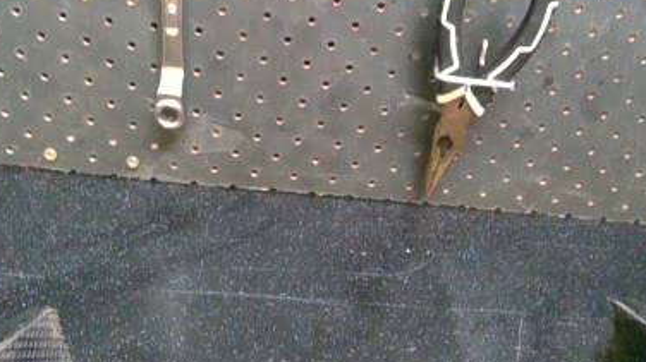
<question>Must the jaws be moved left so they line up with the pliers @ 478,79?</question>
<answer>no</answer>
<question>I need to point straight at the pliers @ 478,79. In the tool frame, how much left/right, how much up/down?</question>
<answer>73 mm right / 36 mm down</answer>
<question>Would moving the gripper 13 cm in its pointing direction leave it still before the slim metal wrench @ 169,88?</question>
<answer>yes</answer>
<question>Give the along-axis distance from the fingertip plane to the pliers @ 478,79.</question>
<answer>about 223 mm</answer>
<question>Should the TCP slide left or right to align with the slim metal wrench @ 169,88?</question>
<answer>left</answer>
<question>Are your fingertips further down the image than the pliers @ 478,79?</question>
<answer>yes</answer>
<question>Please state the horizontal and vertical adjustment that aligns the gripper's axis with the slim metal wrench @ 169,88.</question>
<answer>104 mm left / 48 mm down</answer>
